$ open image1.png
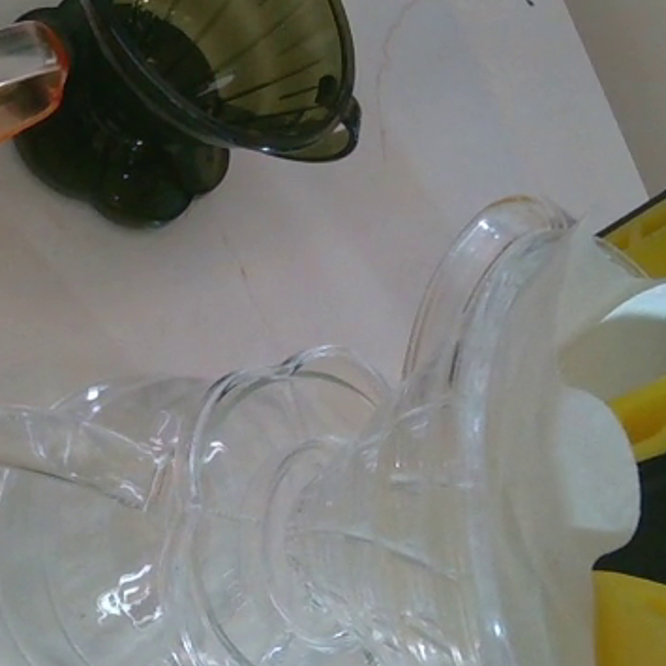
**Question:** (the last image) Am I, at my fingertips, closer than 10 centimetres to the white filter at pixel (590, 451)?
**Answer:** Yes.

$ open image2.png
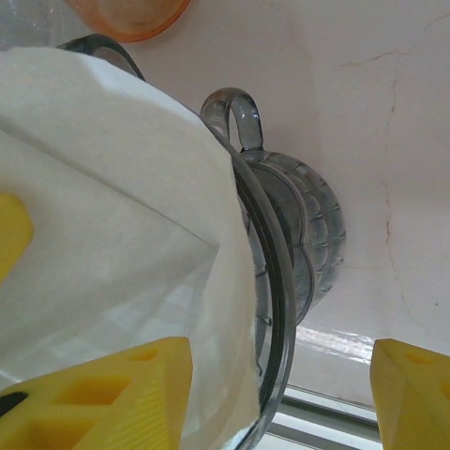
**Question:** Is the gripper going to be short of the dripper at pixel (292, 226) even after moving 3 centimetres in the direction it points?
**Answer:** Yes.

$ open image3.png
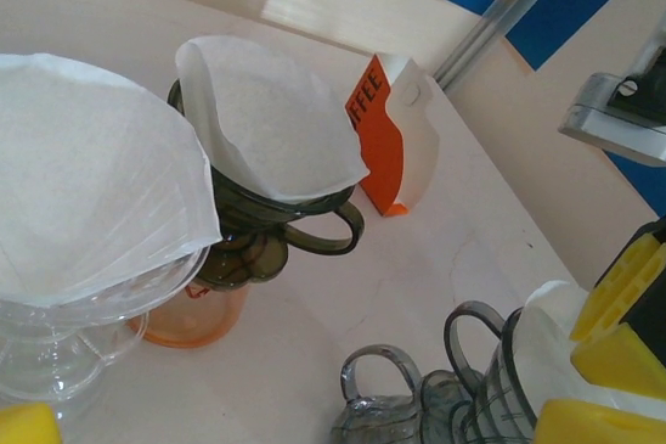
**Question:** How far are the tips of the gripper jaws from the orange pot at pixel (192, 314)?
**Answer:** 26.2 centimetres from the fingertips.

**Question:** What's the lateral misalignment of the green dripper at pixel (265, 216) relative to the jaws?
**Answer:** 1.4 centimetres left, more or less.

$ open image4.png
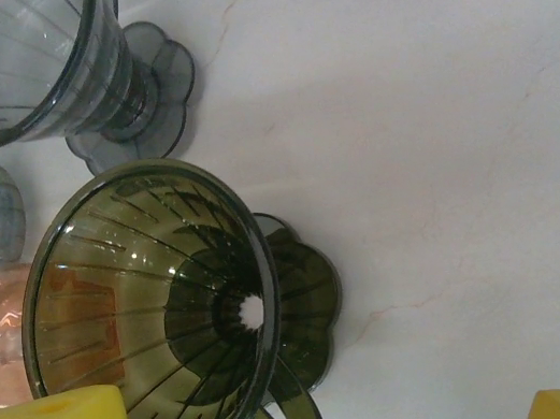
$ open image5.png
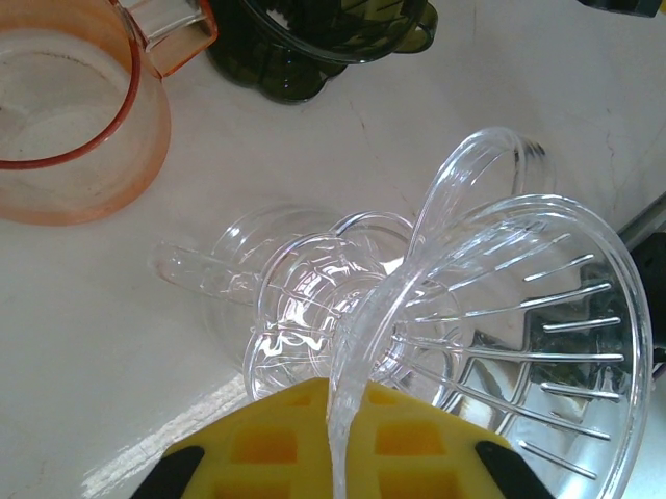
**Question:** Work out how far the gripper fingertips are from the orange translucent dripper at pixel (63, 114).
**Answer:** Around 20.1 centimetres to the orange translucent dripper at pixel (63, 114).

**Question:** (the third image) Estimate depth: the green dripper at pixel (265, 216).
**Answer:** Its depth is about 23.0 centimetres.

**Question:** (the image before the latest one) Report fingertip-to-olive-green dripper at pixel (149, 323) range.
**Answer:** I estimate 11.7 centimetres.

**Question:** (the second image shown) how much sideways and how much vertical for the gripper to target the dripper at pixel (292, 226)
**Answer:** Shift 0.5 centimetres right and 0.3 centimetres up.

